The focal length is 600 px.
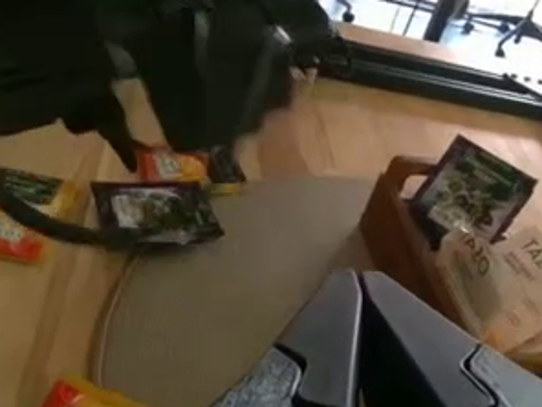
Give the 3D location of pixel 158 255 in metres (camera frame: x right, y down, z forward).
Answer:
(-0.069, 0.032, 0.375)

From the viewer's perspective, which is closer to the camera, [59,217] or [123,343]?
[123,343]

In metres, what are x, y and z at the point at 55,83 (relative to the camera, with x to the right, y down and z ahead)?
(-0.093, -0.052, 0.262)

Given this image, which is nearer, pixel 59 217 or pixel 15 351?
pixel 15 351

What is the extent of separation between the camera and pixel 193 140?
25.1cm

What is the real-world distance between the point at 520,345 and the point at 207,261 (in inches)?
7.55

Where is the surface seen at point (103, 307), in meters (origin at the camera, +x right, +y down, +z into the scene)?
(-0.091, 0.057, 0.334)

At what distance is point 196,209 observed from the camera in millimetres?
411

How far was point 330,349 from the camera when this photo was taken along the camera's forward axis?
73 mm

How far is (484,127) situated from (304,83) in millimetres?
213

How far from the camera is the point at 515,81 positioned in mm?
737

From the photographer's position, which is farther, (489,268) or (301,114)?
(301,114)

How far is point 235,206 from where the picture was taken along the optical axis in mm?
431

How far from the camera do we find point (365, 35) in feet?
2.550

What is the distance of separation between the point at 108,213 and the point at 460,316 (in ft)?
0.736

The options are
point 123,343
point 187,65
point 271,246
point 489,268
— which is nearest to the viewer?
point 187,65

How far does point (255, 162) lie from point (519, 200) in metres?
0.204

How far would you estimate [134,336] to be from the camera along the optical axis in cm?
32.4

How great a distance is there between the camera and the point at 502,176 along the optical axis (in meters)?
0.391

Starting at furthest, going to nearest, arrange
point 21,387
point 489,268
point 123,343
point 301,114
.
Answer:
point 301,114 → point 489,268 → point 123,343 → point 21,387

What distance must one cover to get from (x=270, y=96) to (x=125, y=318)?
153 mm

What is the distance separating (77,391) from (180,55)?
160mm

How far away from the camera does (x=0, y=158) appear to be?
40.8 centimetres
